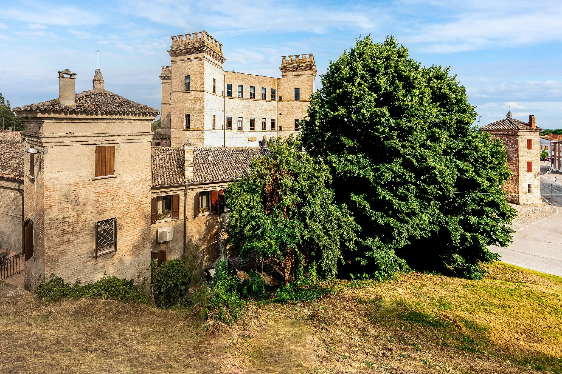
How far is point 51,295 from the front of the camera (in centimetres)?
1262

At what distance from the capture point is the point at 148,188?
16438 mm

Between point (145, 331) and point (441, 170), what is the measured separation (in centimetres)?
1514

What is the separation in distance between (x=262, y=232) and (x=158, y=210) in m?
7.50

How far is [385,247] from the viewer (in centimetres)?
1689

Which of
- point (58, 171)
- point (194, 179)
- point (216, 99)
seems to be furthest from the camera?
point (216, 99)

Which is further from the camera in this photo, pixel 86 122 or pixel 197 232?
pixel 197 232

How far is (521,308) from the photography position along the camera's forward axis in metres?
14.9

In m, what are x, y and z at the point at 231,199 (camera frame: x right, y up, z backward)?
(-2.56, -0.63, -16.14)

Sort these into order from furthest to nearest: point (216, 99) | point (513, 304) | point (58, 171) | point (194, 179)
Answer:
point (216, 99)
point (194, 179)
point (513, 304)
point (58, 171)

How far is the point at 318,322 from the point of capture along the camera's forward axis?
12289 millimetres

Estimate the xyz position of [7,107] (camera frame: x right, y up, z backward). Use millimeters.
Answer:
(-59672, 17383, -68562)

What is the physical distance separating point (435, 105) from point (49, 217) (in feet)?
68.9

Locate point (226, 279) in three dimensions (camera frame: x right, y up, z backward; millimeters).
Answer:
(-2673, -4543, -15328)

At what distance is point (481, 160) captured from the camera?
21000 mm

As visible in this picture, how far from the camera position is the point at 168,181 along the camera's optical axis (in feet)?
60.4

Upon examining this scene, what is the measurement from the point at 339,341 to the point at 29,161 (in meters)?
15.3

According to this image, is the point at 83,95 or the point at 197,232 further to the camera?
the point at 197,232

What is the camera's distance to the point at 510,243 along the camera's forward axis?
84.7 ft

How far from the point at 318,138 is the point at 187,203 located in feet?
29.1

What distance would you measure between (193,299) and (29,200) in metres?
8.76

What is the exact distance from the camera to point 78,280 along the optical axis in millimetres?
13727

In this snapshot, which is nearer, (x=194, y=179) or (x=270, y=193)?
(x=270, y=193)
